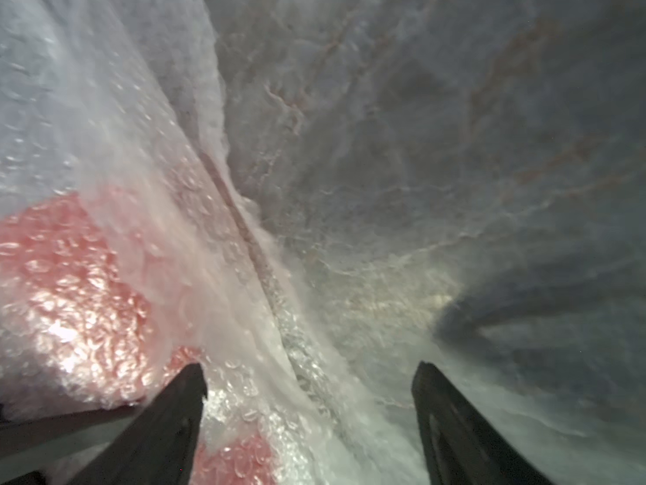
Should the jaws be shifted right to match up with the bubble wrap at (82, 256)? no
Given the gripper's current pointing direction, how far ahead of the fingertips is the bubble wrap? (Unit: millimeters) 39 mm
